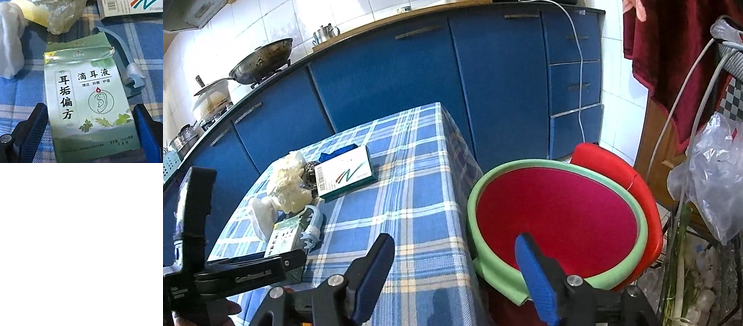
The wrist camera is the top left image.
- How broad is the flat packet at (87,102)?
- 5.6 centimetres
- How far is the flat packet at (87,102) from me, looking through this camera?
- 10.8 centimetres
